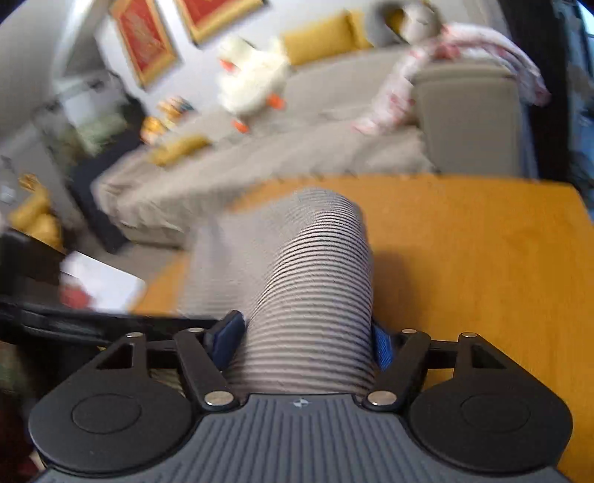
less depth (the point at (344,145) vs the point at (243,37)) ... The point at (344,145).
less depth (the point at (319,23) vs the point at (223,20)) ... The point at (319,23).
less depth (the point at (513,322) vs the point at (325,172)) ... The point at (513,322).
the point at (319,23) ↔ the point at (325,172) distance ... 986 millimetres.
